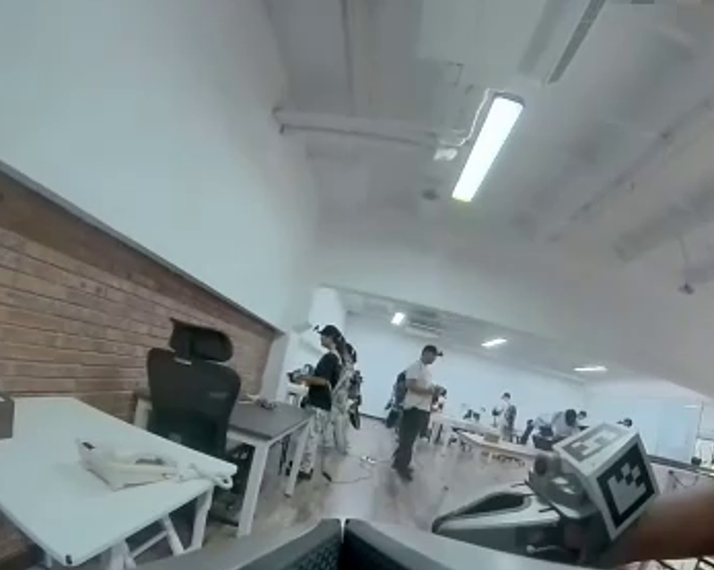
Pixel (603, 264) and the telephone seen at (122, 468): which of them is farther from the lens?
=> Pixel (603, 264)
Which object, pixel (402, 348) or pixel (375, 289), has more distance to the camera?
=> Pixel (402, 348)
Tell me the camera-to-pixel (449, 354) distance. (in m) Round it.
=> 4.9 metres
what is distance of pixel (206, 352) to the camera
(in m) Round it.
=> 1.3 metres
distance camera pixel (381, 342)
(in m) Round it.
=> 5.0 metres
